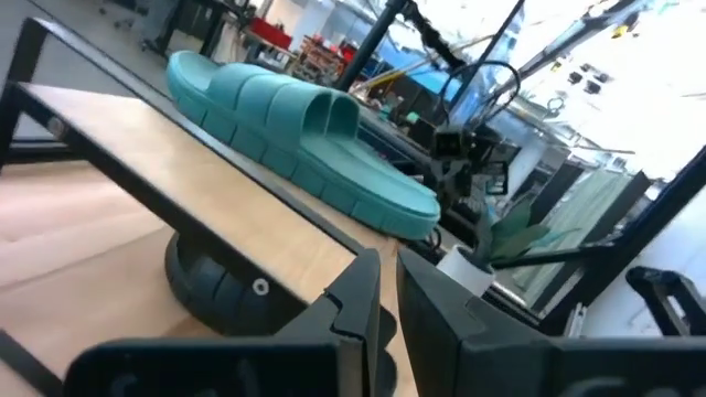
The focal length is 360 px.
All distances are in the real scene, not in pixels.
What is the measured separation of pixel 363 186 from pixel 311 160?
4.5cm

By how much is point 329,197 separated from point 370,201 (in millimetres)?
32

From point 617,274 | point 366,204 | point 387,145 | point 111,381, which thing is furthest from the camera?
point 387,145

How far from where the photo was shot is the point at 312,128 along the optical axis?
0.342m

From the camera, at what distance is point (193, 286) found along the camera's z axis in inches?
12.25

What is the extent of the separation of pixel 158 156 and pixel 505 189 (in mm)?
529

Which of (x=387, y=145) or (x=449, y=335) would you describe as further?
(x=387, y=145)

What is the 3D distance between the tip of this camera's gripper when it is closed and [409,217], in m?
0.186

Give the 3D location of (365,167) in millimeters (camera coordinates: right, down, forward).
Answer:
(9, -31, 320)

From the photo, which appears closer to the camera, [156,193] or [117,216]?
[156,193]

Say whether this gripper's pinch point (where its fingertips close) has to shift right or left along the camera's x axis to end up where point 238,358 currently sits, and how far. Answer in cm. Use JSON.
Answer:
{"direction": "left", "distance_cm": 2.1}

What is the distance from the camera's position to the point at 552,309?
28.86 inches

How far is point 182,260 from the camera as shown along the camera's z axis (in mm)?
326

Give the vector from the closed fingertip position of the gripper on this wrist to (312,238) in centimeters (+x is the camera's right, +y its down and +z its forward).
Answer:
(-3.5, 0.3, 10.0)

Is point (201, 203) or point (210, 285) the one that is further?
point (210, 285)

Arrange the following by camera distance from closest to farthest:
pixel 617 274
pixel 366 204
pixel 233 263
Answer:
pixel 233 263 → pixel 366 204 → pixel 617 274

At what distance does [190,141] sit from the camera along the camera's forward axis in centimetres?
22.6

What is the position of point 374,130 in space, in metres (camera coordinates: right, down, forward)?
(0.056, -0.213, 1.076)

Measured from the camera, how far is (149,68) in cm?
338.6

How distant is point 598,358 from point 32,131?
1.635 ft

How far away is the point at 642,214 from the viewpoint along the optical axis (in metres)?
0.635

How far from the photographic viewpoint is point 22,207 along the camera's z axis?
0.307 meters

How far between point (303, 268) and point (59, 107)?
15.4 cm

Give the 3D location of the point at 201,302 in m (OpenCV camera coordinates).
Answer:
(-0.135, 0.088, 0.310)

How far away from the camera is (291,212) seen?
22.0 centimetres

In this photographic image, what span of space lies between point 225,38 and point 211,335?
14.153 feet

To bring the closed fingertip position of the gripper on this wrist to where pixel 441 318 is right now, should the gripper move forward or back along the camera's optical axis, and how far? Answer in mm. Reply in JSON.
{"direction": "back", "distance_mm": 45}
